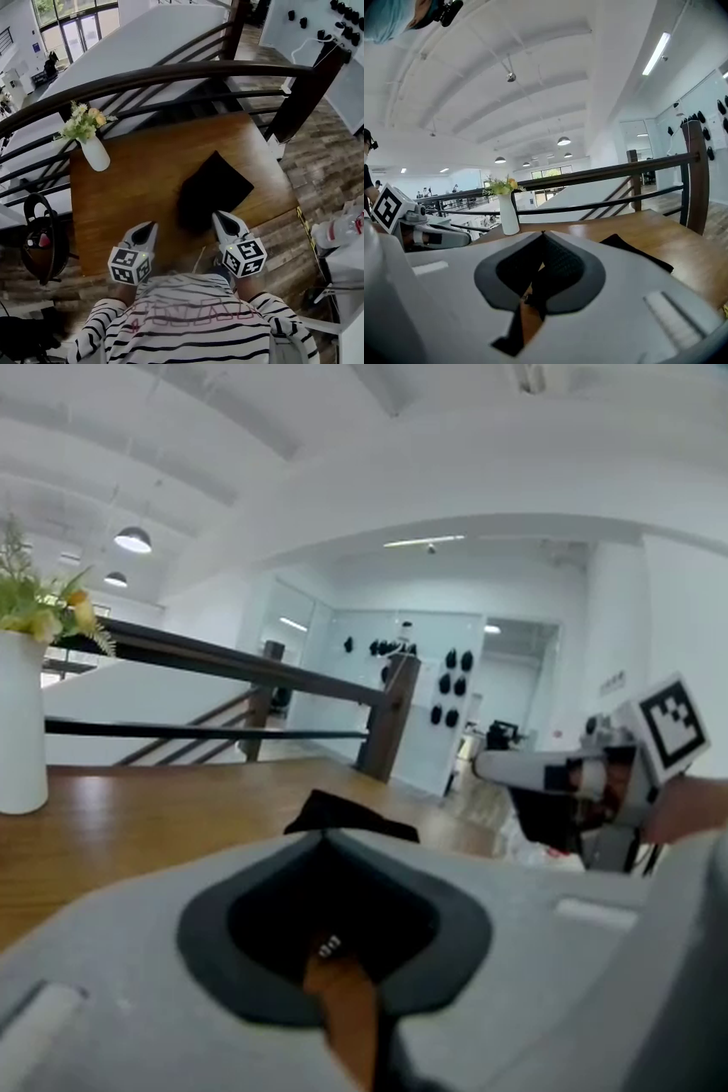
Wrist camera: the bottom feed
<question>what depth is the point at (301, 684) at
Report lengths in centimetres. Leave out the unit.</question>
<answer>83.8</answer>
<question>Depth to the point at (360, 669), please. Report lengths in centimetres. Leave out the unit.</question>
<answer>389.6</answer>
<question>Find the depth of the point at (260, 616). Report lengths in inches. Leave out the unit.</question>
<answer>121.5</answer>
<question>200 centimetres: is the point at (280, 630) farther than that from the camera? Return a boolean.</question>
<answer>True</answer>
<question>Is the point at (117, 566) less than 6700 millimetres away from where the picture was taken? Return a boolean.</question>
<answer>True</answer>
